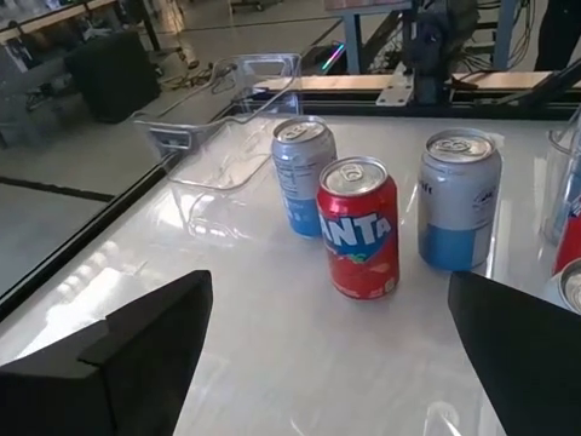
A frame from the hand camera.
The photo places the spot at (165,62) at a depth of 410.7 centimetres.
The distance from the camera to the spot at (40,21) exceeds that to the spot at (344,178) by 287.7 centimetres.
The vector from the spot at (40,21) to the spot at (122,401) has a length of 403.4 centimetres.
